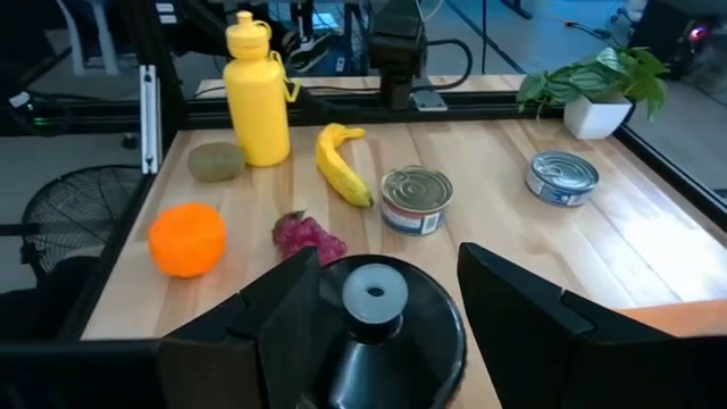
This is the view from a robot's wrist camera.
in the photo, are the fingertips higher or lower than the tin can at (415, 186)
The fingertips are lower in the photo.
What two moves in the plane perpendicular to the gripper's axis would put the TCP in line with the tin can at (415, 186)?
The in-plane displacement from the gripper axis to the tin can at (415, 186) amounts to 5.2 cm right and 8.4 cm down.
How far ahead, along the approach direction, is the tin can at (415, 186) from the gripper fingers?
Along the gripper's pointing direction, the tin can at (415, 186) lies ahead of the fingertips by 32.2 cm.
